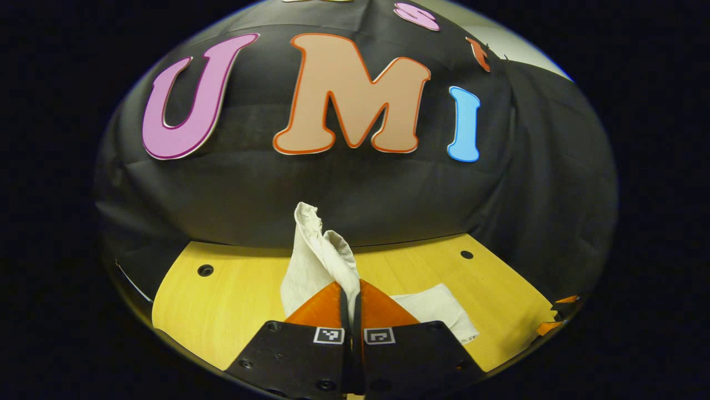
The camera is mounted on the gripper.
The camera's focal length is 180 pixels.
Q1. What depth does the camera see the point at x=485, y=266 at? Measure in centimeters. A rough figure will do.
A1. The point at x=485, y=266 sits about 43cm away.

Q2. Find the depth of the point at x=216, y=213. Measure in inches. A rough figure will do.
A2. The camera is 12in from the point at x=216, y=213.

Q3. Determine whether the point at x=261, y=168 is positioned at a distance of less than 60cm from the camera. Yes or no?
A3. Yes.

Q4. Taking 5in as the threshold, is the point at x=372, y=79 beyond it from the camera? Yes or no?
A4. Yes.

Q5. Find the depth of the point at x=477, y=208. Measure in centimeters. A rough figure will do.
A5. Estimated at 56cm.

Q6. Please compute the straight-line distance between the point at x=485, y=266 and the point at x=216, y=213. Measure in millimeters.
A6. About 785mm apart.

